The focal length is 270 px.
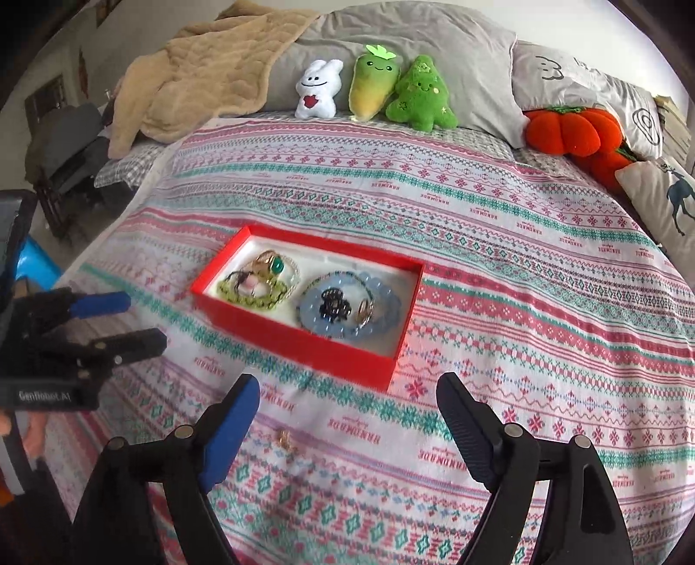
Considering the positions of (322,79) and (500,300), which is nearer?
(500,300)

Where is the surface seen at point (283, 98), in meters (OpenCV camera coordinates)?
(-0.182, -0.582, 0.574)

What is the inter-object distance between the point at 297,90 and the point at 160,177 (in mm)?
427

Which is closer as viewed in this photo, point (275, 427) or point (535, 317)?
point (275, 427)

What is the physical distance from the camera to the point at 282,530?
0.423 ft

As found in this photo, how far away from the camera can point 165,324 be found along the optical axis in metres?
0.222

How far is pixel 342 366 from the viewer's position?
18.6 centimetres

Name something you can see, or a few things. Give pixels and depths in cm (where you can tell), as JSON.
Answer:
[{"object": "deer pillow", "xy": [669, 200]}, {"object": "bedspread", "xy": [499, 243], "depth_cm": 28.8}]

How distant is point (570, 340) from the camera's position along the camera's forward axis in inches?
7.88

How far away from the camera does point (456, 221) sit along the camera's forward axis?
0.309 meters

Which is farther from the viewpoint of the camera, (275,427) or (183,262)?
(183,262)

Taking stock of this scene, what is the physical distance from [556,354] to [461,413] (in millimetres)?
193

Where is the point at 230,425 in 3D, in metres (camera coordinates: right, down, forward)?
(-0.041, 0.041, 0.079)

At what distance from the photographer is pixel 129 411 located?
0.170 meters

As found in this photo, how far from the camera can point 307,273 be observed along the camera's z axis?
0.745 feet

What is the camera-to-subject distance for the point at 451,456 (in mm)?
160

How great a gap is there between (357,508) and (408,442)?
0.196 ft

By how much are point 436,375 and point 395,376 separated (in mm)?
33
